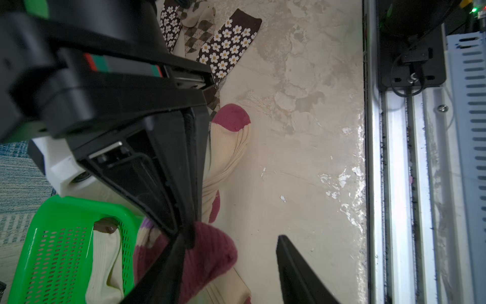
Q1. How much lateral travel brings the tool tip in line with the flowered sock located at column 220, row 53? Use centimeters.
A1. 3.1 cm left

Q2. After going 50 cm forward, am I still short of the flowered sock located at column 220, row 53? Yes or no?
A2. No

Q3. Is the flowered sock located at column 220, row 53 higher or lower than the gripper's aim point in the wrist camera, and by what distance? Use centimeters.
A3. 9.2 cm up

